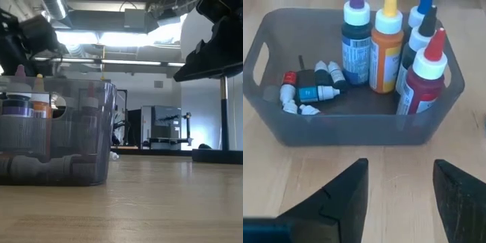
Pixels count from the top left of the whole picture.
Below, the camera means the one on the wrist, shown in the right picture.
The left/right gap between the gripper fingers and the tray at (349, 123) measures 3.6 centimetres to the left.
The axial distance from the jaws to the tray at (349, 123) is 10.8 centimetres.
